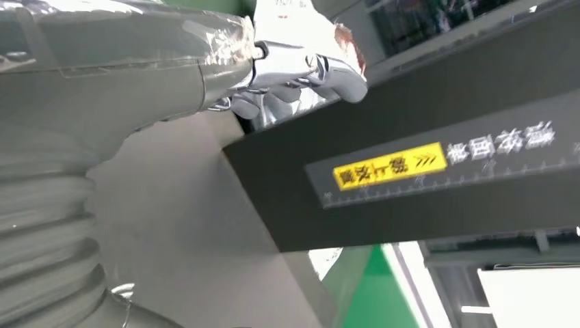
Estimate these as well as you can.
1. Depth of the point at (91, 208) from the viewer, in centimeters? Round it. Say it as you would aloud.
twenty-one centimetres
